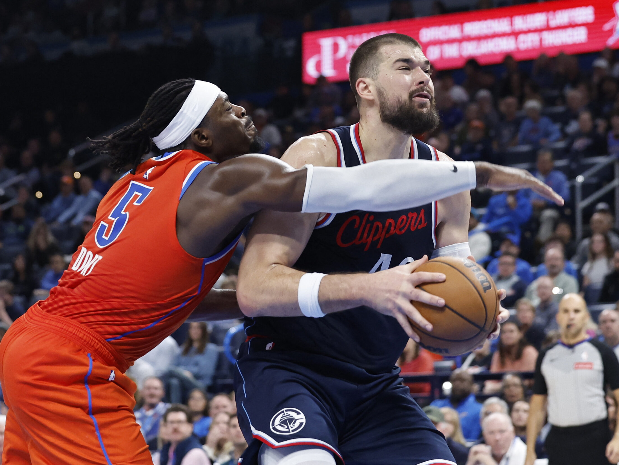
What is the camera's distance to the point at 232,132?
11.4 ft

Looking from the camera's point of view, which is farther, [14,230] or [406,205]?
[14,230]

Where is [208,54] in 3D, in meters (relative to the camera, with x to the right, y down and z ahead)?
(-2.06, -3.64, 16.85)

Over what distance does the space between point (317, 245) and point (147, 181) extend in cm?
74

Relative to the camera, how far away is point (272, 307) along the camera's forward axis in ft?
9.96

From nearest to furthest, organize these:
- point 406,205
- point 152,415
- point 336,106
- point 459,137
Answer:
point 406,205, point 152,415, point 459,137, point 336,106

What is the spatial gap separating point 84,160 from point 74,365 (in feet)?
49.3

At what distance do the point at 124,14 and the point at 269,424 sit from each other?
17.4 m

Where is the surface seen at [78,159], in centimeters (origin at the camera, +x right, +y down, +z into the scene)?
(-490, -155, 1744)

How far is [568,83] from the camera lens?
12932 mm

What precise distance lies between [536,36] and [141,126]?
11842 mm

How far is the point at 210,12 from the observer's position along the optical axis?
1812cm

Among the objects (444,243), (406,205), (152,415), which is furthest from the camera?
(152,415)

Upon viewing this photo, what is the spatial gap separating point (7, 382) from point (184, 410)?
166 inches

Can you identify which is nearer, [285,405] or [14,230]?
[285,405]

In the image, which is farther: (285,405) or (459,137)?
(459,137)

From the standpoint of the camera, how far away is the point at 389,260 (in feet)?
11.4

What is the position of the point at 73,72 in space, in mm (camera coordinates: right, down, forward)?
(-5112, -3457, 17763)

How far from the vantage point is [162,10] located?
18.9 m

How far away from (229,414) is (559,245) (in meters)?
4.05

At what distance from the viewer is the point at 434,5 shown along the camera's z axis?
15.1m

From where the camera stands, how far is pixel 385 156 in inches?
142

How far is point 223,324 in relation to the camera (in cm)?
976
